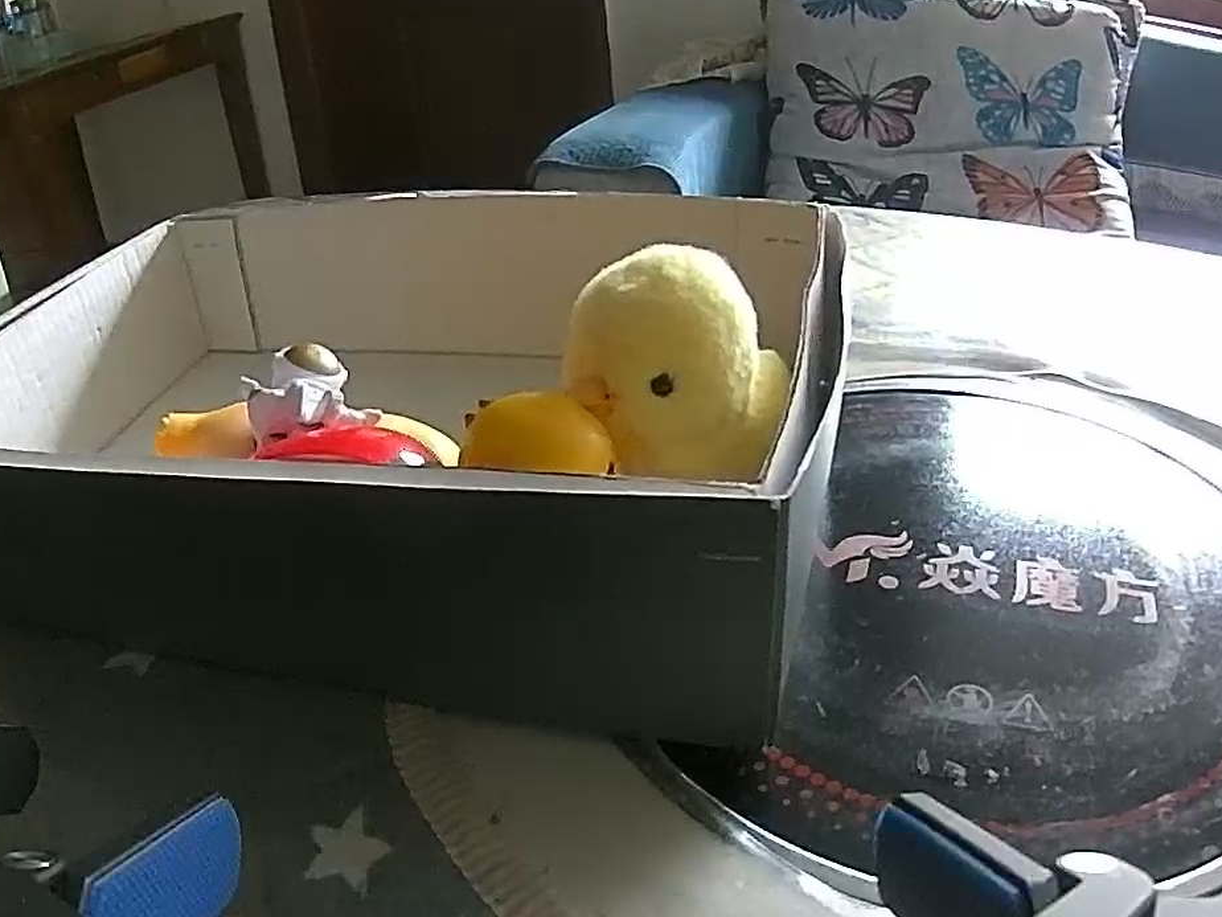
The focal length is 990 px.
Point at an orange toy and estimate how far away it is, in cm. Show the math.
Location: (538, 436)
Opposite edges: (466, 427), (610, 435)
Apparent size = √((610 - 466)² + (435 - 427)²) = 144 px
Actual size ≈ 3.0 cm
Depth = focal length · actual size / apparent size = 990 · 3.0 / 144 = 20.6 cm
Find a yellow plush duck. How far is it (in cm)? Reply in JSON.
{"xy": [677, 356], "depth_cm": 21.1}
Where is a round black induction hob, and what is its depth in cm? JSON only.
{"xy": [1061, 627], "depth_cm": 24.2}
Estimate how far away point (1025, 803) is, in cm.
19.9
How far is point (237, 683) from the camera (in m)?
0.253
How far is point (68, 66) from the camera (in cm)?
167.9
